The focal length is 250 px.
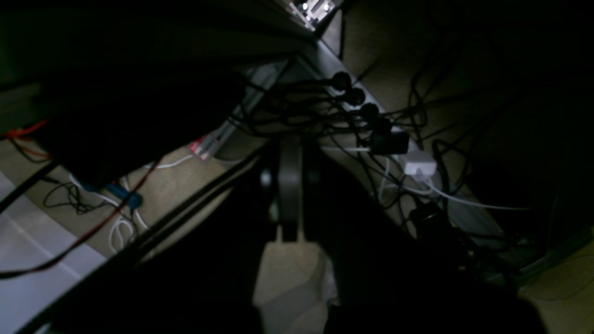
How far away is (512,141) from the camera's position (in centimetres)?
65.6

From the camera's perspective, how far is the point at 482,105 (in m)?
0.65

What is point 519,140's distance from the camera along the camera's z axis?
2.140 feet

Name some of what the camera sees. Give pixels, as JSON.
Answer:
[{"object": "white adapter", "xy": [418, 165]}]
